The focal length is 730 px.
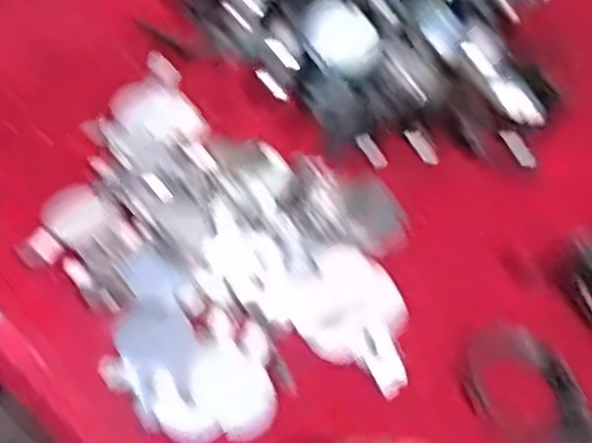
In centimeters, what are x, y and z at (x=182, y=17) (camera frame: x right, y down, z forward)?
(-11.8, -21.5, 74.8)

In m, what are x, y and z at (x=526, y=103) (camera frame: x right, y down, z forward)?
(0.203, -0.109, 0.709)

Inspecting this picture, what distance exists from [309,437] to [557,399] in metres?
0.190

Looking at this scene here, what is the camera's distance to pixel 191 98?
0.687m

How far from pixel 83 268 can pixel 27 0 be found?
0.349 meters

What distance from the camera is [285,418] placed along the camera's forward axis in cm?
54.6

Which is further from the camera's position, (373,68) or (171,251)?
(373,68)

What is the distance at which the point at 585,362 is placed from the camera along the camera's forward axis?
0.616 metres

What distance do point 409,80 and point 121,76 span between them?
0.273m

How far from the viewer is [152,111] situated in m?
0.674

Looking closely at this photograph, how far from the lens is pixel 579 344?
0.622 meters

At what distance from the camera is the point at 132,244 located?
0.585 m

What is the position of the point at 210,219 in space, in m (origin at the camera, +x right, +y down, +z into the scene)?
(-0.072, -0.002, 0.610)

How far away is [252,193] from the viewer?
0.627m

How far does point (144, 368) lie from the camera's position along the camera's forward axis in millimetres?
540

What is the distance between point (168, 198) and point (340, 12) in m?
0.247

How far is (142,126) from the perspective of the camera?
664mm

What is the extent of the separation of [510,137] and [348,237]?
207 millimetres

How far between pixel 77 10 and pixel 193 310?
1.234 ft
